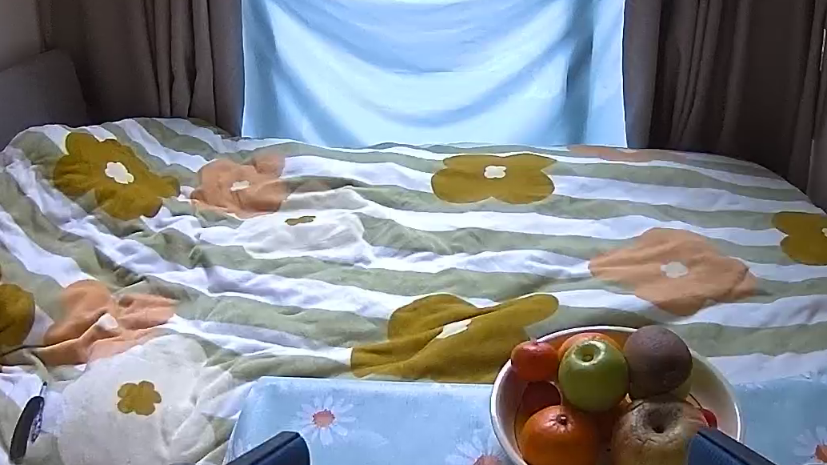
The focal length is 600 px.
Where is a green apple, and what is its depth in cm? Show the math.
Pixel: (593, 369)
Opposite edges: (588, 411), (598, 340)
Size in pixels = √((598 - 588)² + (411 - 340)²) = 72 px
True size ≈ 5.2 cm
Depth = focal length × true size / size in pixels = 600 × 5.2 / 72 = 43.3 cm
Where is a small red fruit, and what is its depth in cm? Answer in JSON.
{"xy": [536, 362], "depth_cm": 47.1}
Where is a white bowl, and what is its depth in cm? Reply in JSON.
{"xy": [709, 387], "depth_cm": 48.1}
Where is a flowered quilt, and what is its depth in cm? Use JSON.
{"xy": [140, 268], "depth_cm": 98.6}
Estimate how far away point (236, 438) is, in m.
0.45
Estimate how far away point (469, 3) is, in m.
1.51
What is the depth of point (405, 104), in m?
1.65
